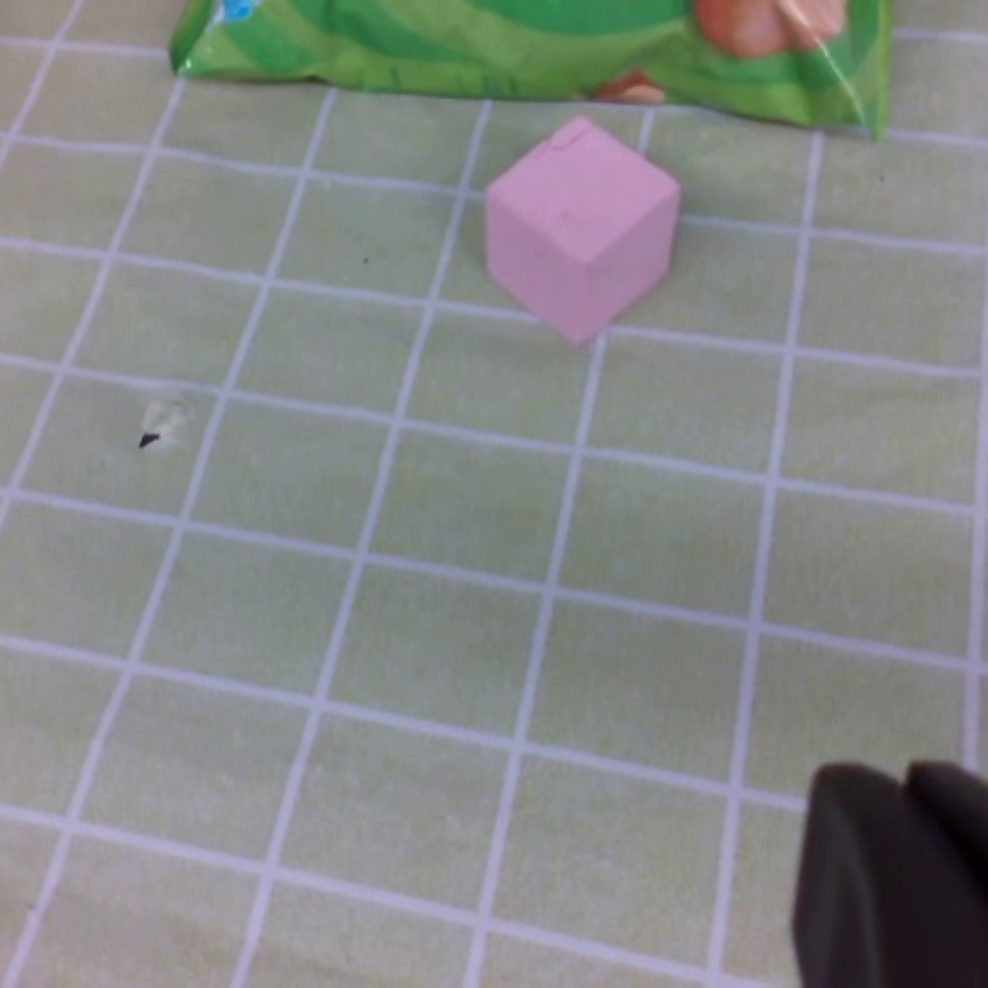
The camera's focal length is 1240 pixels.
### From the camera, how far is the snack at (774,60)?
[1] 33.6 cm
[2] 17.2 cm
1

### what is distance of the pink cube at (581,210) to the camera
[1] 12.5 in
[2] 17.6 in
1

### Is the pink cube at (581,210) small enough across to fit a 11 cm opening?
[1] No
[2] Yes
2

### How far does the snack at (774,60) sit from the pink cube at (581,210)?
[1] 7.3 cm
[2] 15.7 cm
1

